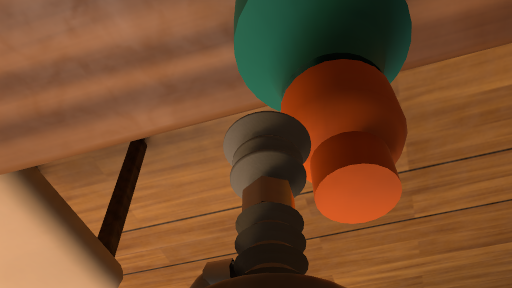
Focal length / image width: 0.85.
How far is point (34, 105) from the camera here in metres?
0.353

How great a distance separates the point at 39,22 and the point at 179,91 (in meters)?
0.108

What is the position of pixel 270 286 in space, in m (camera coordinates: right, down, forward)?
(0.002, 0.022, 0.068)

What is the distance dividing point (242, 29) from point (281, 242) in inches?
5.56

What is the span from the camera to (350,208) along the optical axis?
0.146 meters

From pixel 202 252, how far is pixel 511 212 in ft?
3.920

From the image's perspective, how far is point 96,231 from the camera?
1705 millimetres

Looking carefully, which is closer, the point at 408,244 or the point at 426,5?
the point at 426,5

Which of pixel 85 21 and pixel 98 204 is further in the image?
pixel 98 204

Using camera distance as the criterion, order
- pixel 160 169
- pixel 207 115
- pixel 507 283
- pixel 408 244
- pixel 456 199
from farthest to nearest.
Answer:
pixel 507 283 > pixel 408 244 > pixel 456 199 > pixel 160 169 > pixel 207 115

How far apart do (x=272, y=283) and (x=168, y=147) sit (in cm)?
139.2

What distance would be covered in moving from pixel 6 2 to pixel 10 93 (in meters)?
0.077

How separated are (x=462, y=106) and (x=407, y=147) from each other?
20.8cm

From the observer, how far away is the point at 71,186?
154.6 cm

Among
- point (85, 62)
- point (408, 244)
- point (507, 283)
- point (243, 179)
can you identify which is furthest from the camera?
point (507, 283)

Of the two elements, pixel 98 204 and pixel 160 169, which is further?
pixel 98 204

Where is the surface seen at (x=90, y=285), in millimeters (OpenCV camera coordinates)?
(-370, 317, 982)

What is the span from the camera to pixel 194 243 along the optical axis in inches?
69.01

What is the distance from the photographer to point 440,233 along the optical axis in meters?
1.713

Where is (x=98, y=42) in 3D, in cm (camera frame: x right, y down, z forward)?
(-11.4, -7.4, 31.8)

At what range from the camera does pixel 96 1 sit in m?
0.299

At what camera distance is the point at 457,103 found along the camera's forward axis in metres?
1.320

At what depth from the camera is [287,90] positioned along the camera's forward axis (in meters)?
0.171
